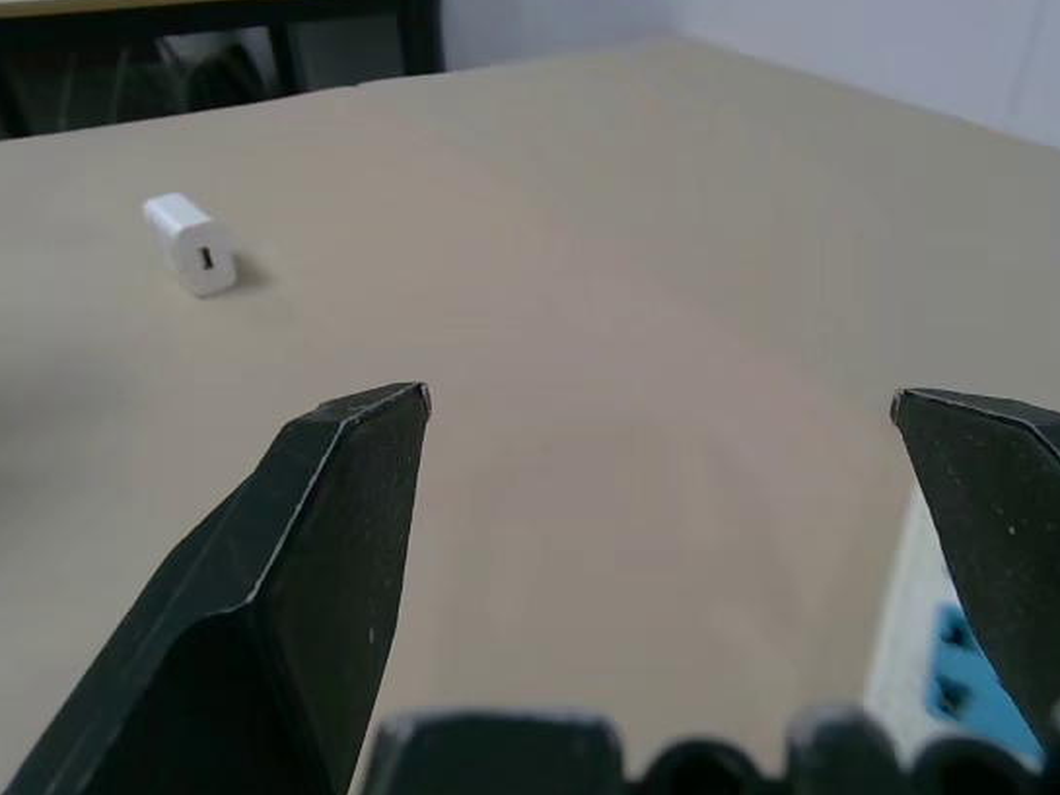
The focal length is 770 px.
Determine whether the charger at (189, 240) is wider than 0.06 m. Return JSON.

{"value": false}

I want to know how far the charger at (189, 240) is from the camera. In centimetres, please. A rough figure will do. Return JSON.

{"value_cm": 36}

